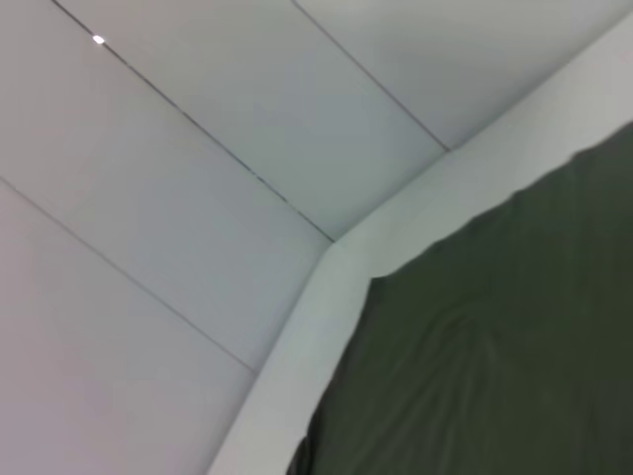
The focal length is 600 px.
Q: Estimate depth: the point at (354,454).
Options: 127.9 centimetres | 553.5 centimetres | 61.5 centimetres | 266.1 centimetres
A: 61.5 centimetres
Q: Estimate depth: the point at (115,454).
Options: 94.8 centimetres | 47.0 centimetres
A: 94.8 centimetres
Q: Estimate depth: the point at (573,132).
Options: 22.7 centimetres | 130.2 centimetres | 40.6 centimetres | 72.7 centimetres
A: 72.7 centimetres
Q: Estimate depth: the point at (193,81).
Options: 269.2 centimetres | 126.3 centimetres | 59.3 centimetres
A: 126.3 centimetres
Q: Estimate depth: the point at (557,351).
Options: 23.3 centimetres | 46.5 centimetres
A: 46.5 centimetres
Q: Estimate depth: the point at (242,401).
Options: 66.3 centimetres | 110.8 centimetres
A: 110.8 centimetres
